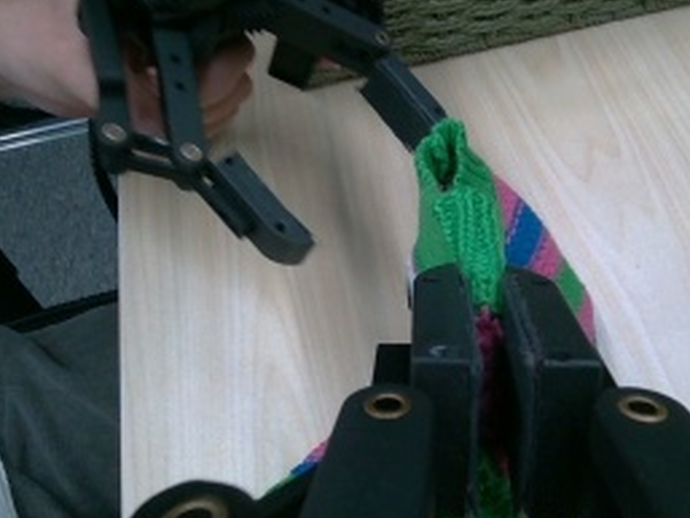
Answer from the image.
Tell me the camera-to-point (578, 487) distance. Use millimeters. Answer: 70 millimeters
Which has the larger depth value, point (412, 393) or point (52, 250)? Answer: point (52, 250)
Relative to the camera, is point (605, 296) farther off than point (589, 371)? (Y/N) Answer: Y
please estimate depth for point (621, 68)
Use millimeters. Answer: 312 millimeters
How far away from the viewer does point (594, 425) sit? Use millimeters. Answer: 64 millimeters
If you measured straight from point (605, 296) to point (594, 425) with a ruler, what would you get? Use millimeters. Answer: 205 millimeters
